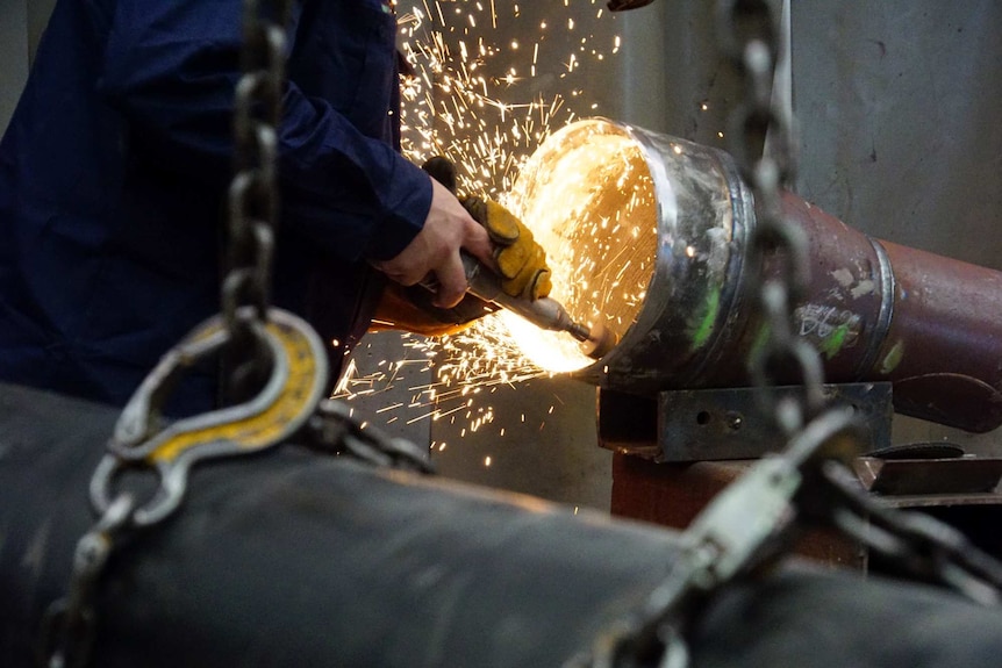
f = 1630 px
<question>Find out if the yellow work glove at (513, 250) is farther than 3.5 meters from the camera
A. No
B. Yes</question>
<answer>A</answer>
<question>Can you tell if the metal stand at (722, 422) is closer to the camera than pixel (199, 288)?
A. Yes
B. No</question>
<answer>B</answer>
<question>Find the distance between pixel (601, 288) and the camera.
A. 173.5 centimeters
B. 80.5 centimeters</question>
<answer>A</answer>
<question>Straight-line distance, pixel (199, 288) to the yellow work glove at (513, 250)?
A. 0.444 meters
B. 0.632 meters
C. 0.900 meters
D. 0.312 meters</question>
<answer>D</answer>
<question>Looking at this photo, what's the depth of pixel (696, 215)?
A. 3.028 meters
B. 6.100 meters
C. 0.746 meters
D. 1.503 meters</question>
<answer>D</answer>
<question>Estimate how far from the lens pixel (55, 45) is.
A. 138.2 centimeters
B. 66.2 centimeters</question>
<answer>A</answer>
